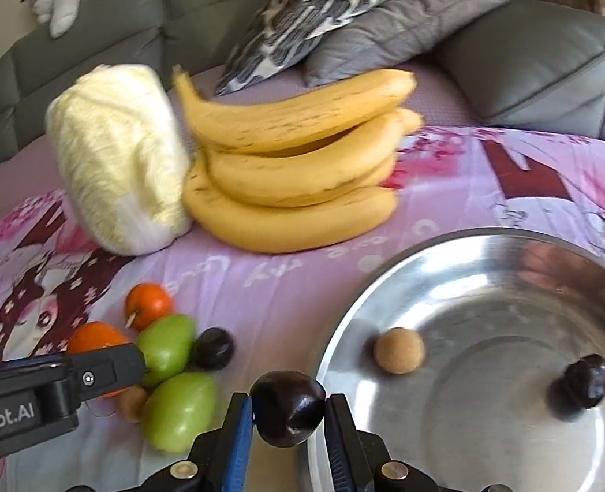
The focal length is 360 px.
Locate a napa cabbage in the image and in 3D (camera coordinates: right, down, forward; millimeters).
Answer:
[119,180], at (-129, -52, 229)

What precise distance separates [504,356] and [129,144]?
0.278 meters

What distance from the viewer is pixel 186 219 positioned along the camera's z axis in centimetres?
30.4

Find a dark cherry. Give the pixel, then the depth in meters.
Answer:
[581,382], 0.137 meters

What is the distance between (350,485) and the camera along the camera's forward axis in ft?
0.214

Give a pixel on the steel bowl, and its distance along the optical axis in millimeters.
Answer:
[497, 243], 203 millimeters

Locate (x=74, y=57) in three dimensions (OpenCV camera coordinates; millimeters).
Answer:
(-815, -755, 994)

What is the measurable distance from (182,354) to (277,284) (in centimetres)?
8.4

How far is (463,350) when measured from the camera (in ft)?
0.616

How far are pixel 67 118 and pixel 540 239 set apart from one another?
0.321 meters

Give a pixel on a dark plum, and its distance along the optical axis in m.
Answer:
(288,408), 0.110 m

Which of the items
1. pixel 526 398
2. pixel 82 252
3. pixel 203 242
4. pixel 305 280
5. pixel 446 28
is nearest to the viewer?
pixel 526 398

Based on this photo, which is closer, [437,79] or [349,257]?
[349,257]

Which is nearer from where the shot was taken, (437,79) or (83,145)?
(83,145)

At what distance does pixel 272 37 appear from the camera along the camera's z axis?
49.8 centimetres

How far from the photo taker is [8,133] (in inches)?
43.44

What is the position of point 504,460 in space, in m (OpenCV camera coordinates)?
(0.108, 0.104, 0.136)

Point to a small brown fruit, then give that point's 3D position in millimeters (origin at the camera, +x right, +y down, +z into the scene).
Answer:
(134, 401), at (-101, 90, 181)

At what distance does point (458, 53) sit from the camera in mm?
462

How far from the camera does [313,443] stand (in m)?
0.137

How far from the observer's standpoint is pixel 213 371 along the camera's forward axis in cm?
20.6

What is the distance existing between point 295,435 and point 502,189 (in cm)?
28.6
